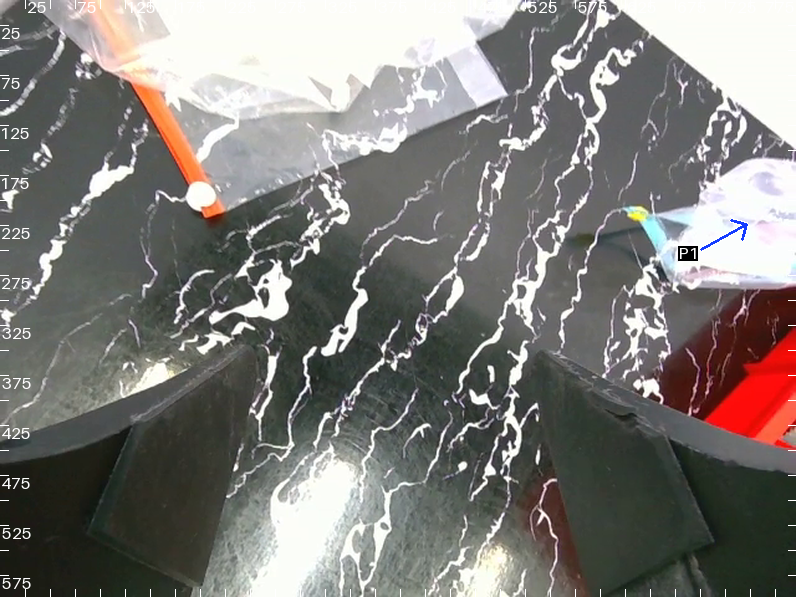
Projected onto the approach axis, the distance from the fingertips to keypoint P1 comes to 20.2 cm.
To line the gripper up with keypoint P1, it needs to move 26.4 cm to the right.
